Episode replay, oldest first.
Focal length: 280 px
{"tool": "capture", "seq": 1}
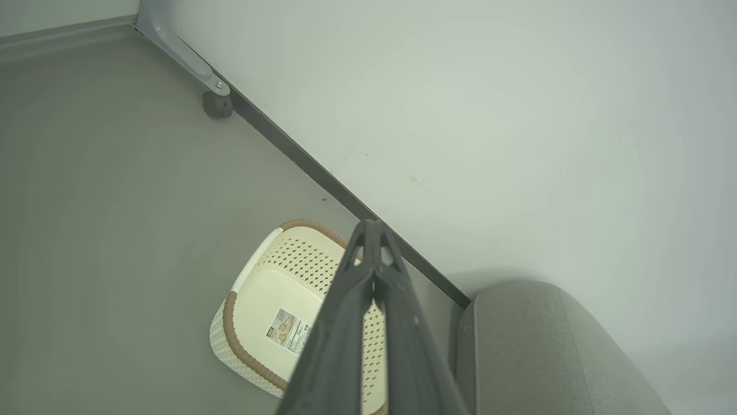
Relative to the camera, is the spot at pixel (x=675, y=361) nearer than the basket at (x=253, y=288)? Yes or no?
no
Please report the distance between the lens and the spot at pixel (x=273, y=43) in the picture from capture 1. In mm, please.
562 mm
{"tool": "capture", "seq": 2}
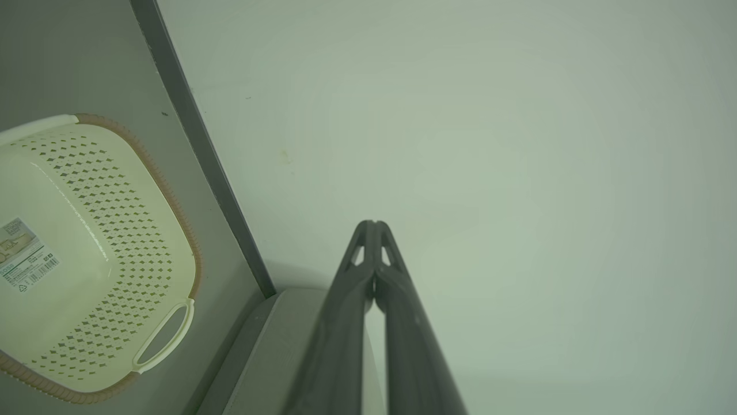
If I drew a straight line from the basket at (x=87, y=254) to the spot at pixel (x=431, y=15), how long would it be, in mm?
674 mm
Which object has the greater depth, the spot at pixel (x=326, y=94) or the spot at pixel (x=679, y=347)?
the spot at pixel (x=679, y=347)
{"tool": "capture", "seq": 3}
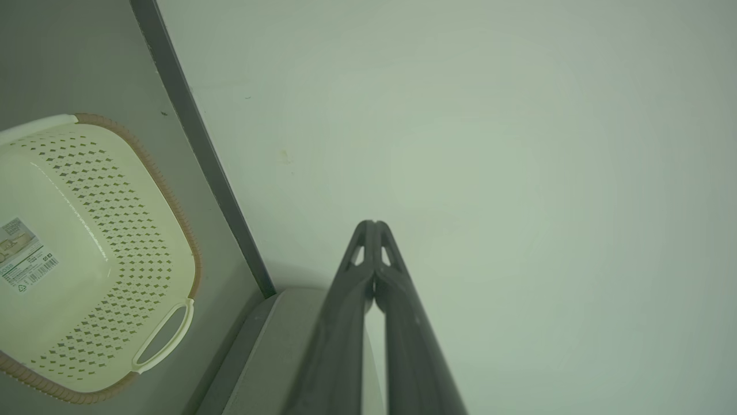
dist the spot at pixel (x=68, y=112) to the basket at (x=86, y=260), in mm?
225 mm
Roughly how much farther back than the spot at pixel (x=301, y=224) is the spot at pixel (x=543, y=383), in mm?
220 mm
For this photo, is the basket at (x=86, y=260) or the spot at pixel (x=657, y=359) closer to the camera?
the basket at (x=86, y=260)
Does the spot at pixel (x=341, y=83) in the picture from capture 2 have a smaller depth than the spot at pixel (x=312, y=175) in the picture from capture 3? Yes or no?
yes
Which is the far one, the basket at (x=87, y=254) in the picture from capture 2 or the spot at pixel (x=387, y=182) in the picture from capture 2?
the spot at pixel (x=387, y=182) in the picture from capture 2
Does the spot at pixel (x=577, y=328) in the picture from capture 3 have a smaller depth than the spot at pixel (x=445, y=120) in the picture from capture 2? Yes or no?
no
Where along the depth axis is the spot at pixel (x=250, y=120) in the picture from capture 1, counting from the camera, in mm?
683 mm
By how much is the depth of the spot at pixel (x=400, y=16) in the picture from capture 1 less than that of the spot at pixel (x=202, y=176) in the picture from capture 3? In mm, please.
164 mm
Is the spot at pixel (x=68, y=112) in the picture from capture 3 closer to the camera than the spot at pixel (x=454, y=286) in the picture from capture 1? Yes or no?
yes
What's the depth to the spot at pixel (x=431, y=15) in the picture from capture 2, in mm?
452 mm
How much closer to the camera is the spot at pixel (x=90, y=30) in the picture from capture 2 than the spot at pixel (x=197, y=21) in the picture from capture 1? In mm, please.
160 mm
